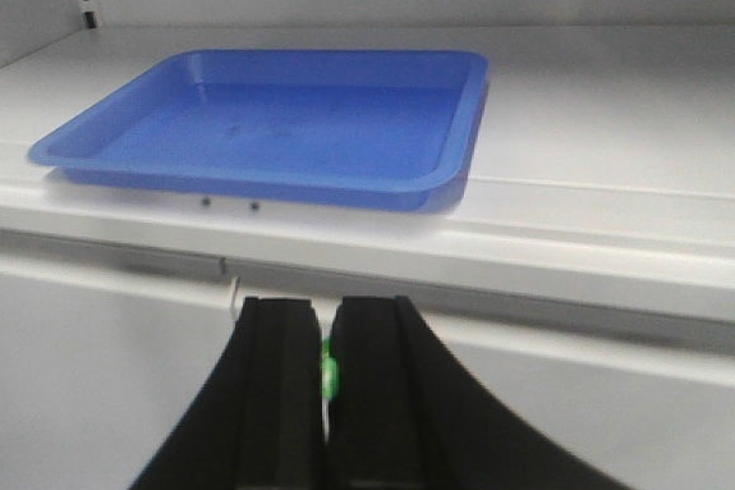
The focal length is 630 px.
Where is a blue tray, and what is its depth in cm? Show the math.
Pixel: (367, 129)
Opposite edges: (60, 127), (476, 130)
Size in the image = sqrt((476 - 60)^2 + (130 - 127)^2) = 416 px
Actual size ≈ 33.2 cm
Distance from the camera = focal length * actual size / size in the image = 630 * 33.2 / 416 = 50.3 cm
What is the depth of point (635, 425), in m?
0.392
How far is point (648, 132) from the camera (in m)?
0.478
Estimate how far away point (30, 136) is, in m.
0.602
